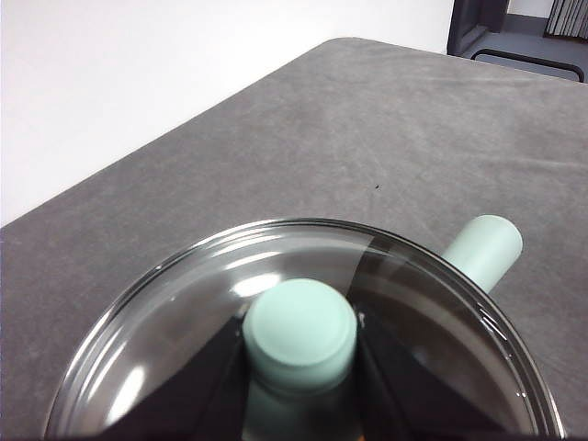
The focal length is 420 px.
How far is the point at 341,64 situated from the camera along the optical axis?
680 mm

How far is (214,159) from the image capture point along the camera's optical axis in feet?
1.641

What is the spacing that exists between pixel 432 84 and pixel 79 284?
0.526 metres

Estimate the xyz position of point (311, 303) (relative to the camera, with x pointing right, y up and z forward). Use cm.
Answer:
(0.3, -2.2, 10.9)

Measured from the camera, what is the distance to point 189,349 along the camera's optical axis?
6.28 inches

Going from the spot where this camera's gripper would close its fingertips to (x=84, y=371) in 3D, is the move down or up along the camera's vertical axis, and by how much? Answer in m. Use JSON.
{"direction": "down", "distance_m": 0.021}

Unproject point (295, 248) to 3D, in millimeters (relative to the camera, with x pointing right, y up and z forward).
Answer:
(-3, -13, 189)

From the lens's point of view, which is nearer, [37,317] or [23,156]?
[37,317]

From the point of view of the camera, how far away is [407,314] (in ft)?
0.556

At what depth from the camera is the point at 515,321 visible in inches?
12.66

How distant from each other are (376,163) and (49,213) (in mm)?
358

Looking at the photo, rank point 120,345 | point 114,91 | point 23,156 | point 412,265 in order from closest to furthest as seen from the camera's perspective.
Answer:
point 120,345, point 412,265, point 23,156, point 114,91

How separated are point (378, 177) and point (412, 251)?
0.291m

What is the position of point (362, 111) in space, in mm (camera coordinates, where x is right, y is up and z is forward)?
(84, 149, 568)

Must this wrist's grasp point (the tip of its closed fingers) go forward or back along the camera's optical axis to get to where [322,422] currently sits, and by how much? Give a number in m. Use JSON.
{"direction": "back", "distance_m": 0.018}

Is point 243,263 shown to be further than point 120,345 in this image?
Yes

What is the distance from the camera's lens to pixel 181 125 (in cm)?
56.5

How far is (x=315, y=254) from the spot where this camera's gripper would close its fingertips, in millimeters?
67

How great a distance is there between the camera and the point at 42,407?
0.944 ft

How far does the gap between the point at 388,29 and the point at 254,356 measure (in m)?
0.973

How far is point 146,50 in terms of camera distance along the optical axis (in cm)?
48.7

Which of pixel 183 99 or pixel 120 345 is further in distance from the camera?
pixel 183 99

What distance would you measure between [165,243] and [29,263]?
0.124 metres

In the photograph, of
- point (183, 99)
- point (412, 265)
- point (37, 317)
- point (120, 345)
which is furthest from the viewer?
point (183, 99)

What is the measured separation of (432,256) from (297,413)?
0.308 feet

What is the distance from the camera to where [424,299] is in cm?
16.9

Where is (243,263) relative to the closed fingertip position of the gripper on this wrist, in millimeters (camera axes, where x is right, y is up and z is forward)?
(-26, 11, 60)
